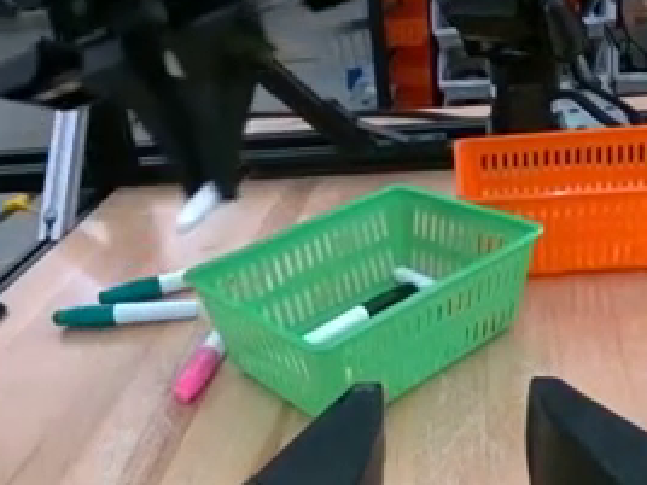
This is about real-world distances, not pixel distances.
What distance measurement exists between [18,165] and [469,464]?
551 mm

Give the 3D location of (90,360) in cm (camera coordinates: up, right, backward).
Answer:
(-6.6, -12.8, -44.0)

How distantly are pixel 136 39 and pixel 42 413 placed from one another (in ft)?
0.623

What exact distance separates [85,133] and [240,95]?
0.330 metres

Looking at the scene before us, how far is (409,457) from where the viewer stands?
328 millimetres

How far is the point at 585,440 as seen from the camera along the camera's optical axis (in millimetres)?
82

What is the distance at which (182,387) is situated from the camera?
39.1 centimetres

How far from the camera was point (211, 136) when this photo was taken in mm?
364

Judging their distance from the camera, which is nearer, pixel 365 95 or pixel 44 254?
pixel 44 254

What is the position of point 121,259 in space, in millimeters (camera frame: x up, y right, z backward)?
(-13, -141, -561)

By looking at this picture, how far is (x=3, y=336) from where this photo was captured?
1.571ft

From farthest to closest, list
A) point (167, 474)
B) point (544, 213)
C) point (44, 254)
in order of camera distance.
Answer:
point (44, 254)
point (544, 213)
point (167, 474)

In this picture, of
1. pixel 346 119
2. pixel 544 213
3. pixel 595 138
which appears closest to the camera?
pixel 544 213

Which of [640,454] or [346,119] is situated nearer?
[640,454]

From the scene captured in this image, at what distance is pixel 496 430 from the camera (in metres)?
0.336

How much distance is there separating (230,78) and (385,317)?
0.431 feet

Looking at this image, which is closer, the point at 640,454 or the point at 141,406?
the point at 640,454

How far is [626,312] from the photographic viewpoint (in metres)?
0.408

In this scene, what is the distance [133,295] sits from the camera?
48.4 centimetres

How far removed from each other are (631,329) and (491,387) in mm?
88

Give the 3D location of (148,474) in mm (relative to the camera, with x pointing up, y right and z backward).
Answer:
(-102, -76, -342)

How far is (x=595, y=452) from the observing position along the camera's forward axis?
79mm

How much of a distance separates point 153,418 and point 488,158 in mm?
279
